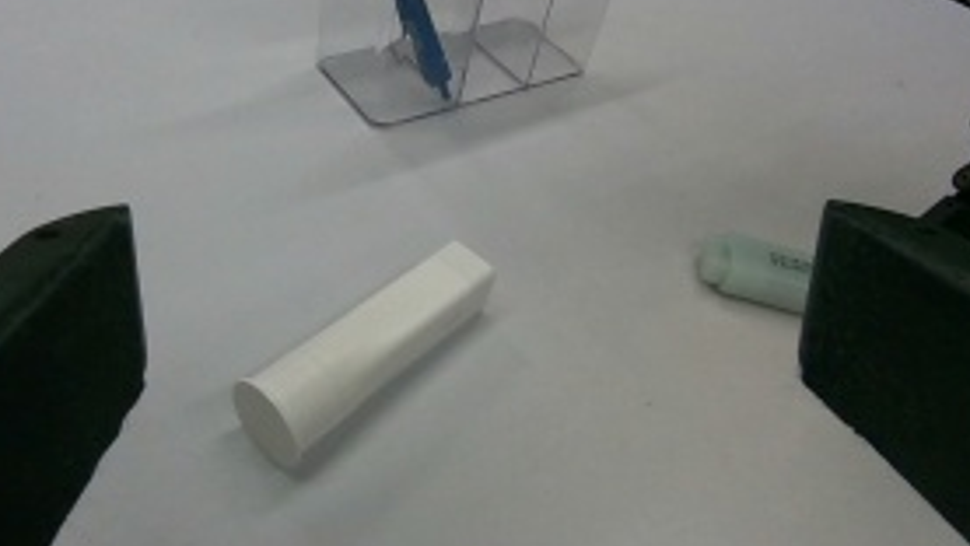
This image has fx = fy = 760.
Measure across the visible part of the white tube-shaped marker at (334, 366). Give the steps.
Real size: about 8.9 cm
Opposite edges: (250, 436), (472, 254)
Apparent size = sqrt((472 - 250)^2 + (436 - 254)^2) = 287 px
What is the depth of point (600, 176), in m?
0.326
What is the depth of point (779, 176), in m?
0.345
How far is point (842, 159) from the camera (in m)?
0.362
